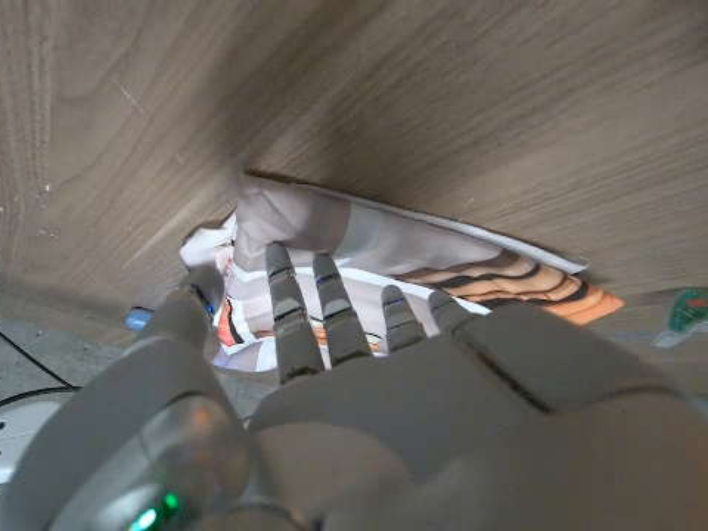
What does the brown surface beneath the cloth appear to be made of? Wood or wood laminate
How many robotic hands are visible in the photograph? There is one robotic hand visible.
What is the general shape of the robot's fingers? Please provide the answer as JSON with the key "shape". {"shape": "elongated"}
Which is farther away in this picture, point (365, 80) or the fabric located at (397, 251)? The fabric located at (397, 251)
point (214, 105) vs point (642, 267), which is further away Point (642, 267)
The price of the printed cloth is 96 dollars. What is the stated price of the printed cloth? 96 dollars
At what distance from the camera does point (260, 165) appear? 175 mm
